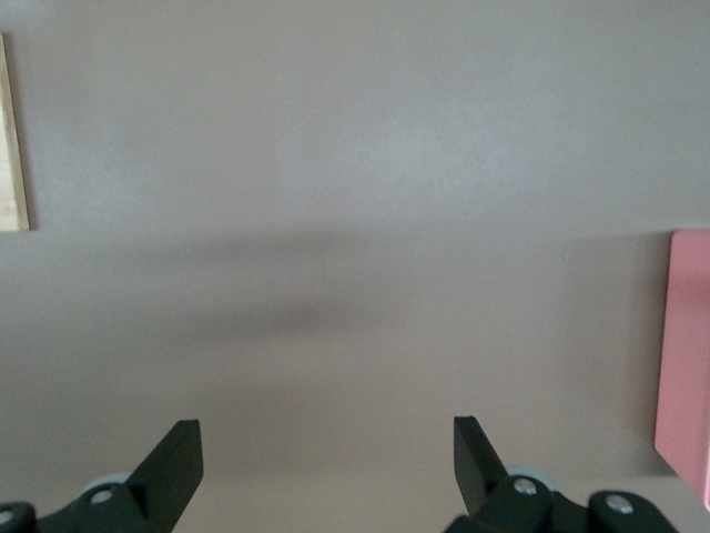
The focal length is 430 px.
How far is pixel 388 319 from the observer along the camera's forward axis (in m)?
0.558

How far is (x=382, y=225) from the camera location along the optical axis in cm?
53.9

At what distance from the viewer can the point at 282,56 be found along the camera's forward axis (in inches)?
20.10

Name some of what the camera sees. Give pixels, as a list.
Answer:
- board (12, 133)

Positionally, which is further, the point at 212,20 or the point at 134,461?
the point at 134,461

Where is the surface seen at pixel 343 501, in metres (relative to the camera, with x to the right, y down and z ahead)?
(-0.020, 0.328, 0.601)

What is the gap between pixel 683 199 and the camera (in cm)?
52.1

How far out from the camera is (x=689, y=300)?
19.44 inches

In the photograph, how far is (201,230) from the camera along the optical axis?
54.7 centimetres

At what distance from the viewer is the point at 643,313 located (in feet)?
1.790

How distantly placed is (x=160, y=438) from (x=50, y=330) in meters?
0.208

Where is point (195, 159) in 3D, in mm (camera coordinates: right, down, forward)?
(-202, -136, 533)

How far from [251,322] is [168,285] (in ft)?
0.389

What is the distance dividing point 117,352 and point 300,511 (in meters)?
0.337

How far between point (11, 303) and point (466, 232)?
607 millimetres

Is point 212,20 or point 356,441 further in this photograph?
point 356,441

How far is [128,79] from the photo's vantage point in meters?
0.520

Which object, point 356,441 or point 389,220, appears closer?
point 389,220
